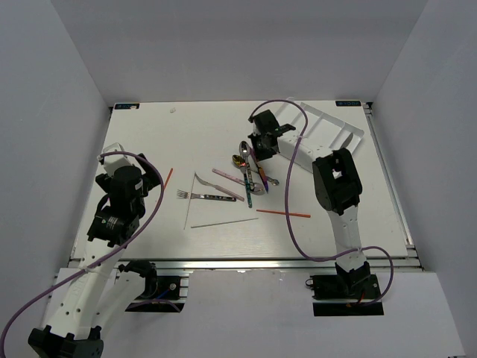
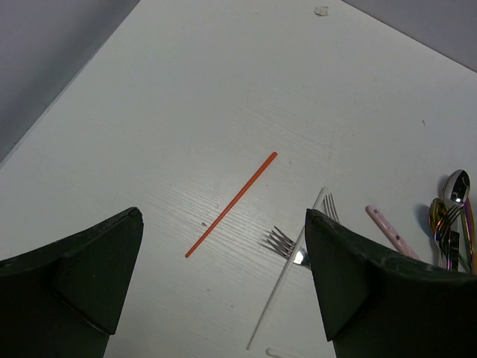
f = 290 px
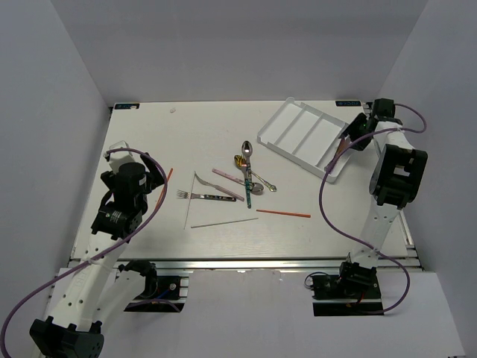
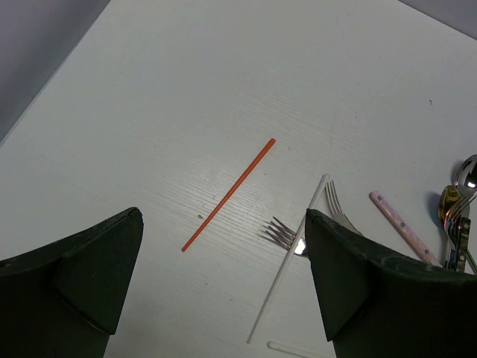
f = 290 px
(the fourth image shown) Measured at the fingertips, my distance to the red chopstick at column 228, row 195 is 223 mm.
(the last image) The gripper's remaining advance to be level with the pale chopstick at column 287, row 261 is 73 mm.
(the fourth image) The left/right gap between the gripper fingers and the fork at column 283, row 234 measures 69 mm right.
